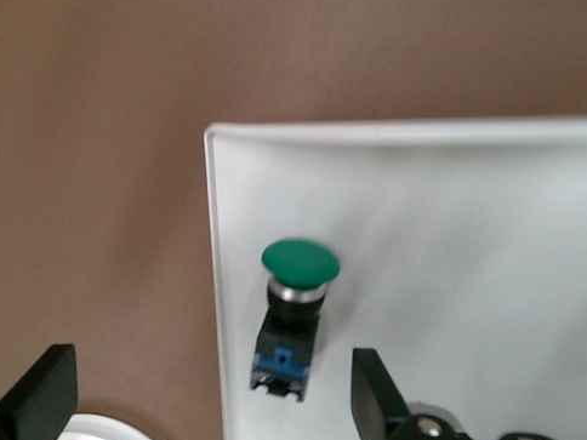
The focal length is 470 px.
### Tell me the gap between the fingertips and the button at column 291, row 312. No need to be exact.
0.12 metres

